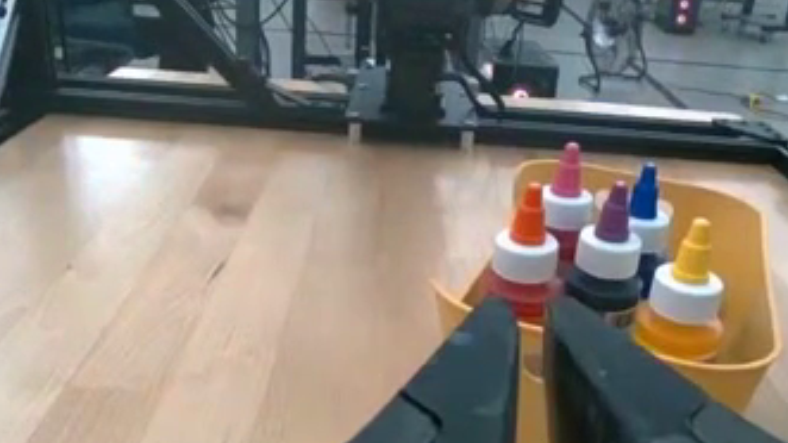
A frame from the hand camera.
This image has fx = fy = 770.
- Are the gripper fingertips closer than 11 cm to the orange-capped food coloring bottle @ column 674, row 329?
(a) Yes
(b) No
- b
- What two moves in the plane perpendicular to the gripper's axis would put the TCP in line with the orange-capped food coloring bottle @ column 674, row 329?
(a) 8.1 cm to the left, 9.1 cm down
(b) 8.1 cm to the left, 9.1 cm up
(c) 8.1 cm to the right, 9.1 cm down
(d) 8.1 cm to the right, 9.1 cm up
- c
